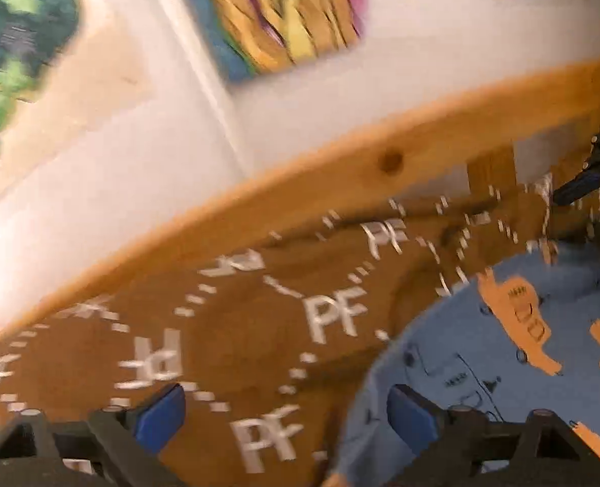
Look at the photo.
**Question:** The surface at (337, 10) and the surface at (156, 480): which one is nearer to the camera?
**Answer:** The surface at (156, 480), by the look of it.

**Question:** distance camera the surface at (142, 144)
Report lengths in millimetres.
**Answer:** About 297 millimeters from the camera.

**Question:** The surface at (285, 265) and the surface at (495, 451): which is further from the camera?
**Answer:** The surface at (285, 265), I'd say.

